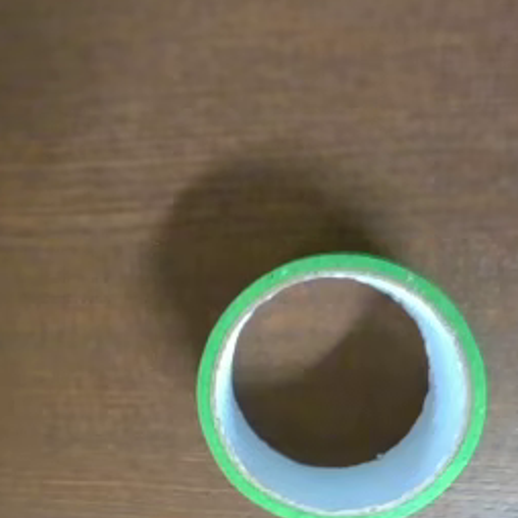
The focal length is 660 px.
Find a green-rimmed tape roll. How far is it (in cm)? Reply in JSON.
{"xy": [366, 496], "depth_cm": 22.4}
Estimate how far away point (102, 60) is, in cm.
26.5
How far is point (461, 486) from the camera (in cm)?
25.5
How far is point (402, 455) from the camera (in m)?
0.242
